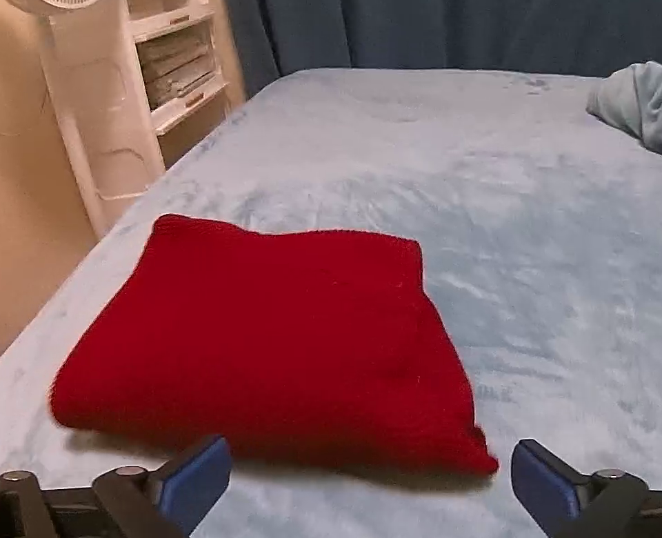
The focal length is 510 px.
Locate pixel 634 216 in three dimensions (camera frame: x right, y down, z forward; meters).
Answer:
(0.406, -0.080, 0.607)

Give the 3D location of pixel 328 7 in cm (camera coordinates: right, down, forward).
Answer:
(-1.9, -74.2, 132.6)

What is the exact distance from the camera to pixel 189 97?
51.14 inches

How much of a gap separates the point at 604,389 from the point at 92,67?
3.806ft

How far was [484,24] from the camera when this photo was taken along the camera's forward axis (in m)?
1.294

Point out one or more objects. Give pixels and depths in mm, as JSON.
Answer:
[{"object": "folded red knit", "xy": [273, 343], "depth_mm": 359}, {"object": "bed", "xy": [618, 309], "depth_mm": 457}]

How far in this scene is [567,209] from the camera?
25.16 inches

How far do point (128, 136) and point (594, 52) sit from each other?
1232mm

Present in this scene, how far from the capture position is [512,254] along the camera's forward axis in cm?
55.7

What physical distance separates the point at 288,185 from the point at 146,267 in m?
0.343

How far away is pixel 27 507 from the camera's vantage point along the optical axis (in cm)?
7.1

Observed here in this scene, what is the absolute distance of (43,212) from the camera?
1092 millimetres

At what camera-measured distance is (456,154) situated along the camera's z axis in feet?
2.727

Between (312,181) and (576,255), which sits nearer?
(576,255)

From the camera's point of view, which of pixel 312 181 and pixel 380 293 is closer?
pixel 380 293

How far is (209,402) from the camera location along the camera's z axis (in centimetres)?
33.2

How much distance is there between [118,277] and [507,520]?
0.518 m

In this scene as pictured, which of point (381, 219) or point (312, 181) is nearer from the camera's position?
point (381, 219)
